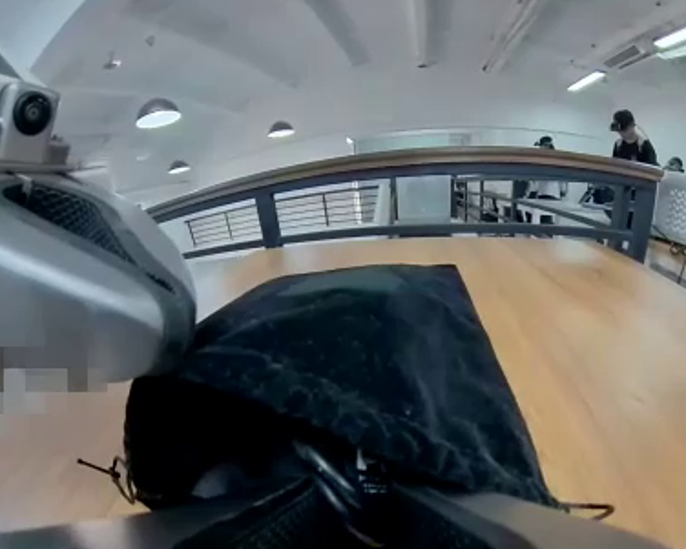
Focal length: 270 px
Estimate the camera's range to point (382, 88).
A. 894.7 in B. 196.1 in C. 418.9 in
B
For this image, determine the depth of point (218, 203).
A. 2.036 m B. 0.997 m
B
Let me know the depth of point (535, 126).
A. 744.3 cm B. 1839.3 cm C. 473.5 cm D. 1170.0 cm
C
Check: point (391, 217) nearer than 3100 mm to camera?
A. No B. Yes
A
